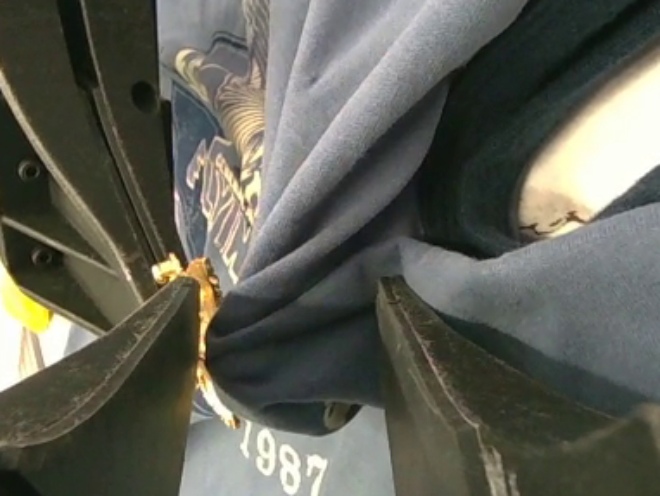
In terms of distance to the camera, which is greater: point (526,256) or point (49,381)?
point (526,256)
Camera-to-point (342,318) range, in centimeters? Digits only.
15.2
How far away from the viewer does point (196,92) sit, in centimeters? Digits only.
32.0
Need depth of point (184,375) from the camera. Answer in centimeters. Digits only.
13.2
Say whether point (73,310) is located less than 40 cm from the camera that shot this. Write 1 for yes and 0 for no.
1
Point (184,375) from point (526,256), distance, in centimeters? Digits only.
6.7
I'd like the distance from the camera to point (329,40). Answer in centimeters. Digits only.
16.9
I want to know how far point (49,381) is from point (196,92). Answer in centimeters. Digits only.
25.0
